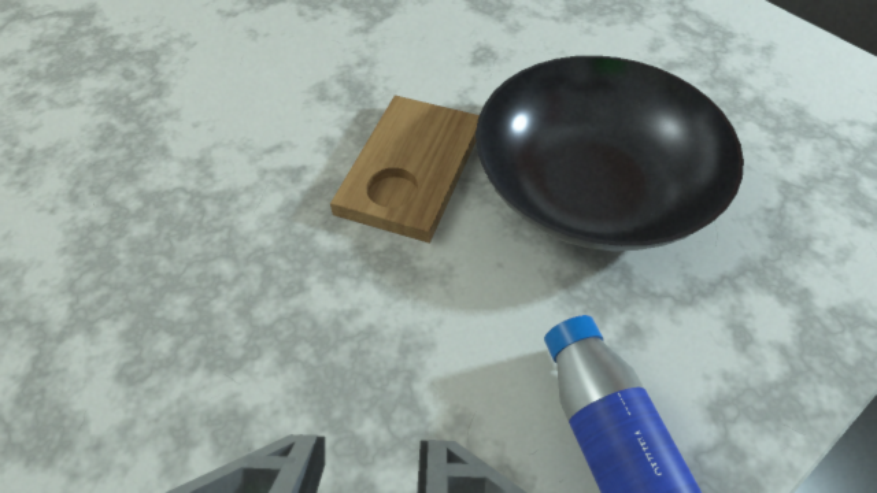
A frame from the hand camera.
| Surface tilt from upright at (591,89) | 42° |
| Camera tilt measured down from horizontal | 55° |
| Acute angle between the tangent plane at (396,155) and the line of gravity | 90° |
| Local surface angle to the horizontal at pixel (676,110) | 54° |
